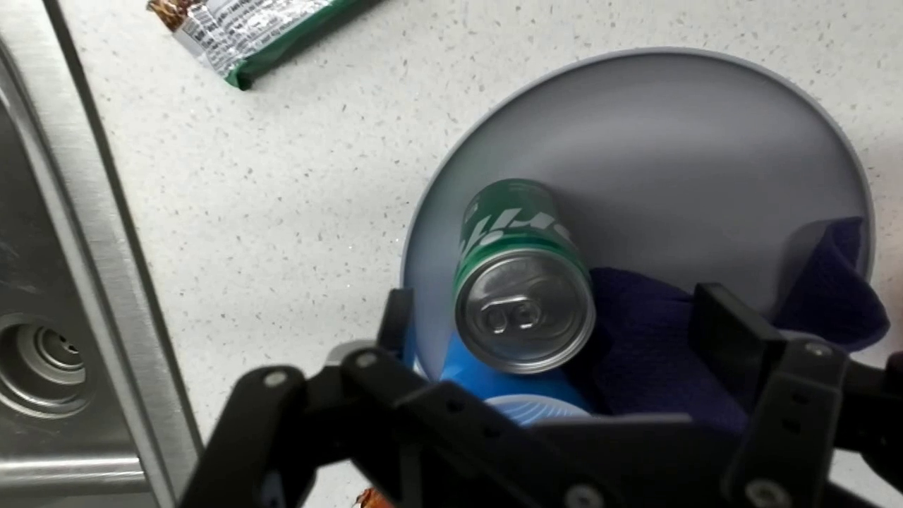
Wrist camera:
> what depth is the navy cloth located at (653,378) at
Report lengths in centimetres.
roughly 25.2 centimetres
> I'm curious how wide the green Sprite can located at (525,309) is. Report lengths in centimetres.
roughly 5.2 centimetres
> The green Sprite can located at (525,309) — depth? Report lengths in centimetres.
roughly 20.2 centimetres
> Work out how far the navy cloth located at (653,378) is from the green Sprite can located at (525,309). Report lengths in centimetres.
roughly 9.4 centimetres
